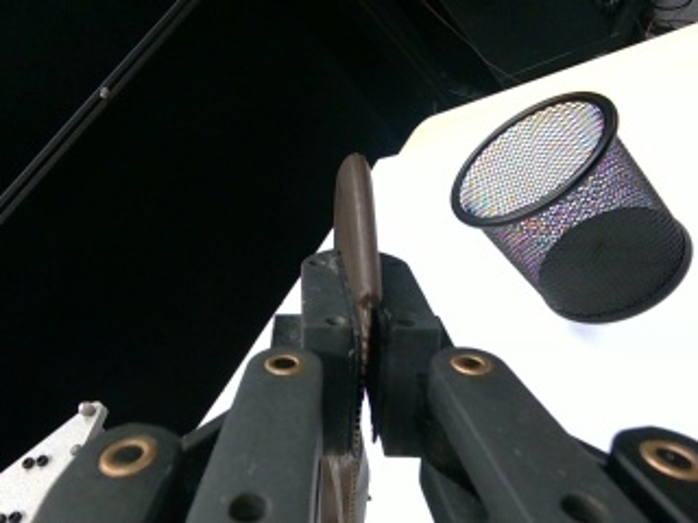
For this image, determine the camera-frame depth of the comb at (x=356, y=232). 3.8 inches
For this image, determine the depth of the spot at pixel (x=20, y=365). 41.0 inches
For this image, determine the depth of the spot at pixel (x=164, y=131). 46.6 inches
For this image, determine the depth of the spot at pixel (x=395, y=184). 22.7 inches
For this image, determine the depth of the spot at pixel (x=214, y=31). 48.9 inches
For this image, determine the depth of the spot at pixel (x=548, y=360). 11.3 inches
